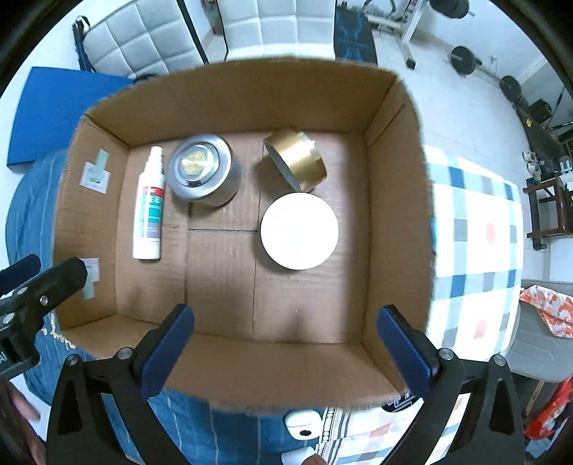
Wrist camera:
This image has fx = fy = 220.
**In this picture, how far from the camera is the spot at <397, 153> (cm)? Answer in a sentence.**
The distance between the lens and the spot at <397, 153> is 15.4 centimetres.

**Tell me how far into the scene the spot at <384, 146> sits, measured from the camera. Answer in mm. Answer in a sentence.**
The range from the camera to the spot at <384, 146> is 177 millimetres.

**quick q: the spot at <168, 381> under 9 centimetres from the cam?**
no

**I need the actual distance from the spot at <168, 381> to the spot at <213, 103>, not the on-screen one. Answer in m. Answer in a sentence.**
A straight line from the spot at <168, 381> to the spot at <213, 103> would be 0.241 metres long.

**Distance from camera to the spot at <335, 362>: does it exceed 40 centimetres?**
no

